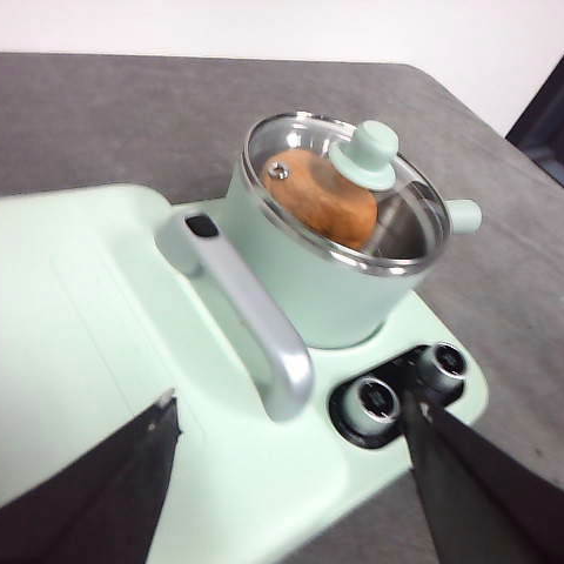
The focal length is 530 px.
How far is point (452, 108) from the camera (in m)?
0.95
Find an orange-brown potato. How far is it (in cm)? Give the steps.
Location: (321, 197)
Edges: (270, 158), (373, 234)
Size in pixels = sqrt((373 - 270)^2 + (234 - 158)^2) = 128 px
Real size: about 9.0 cm
Depth = focal length * real size / size in pixels = 530 * 9.0 / 128 = 37.3 cm
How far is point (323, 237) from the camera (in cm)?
31.9
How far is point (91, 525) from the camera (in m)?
0.08
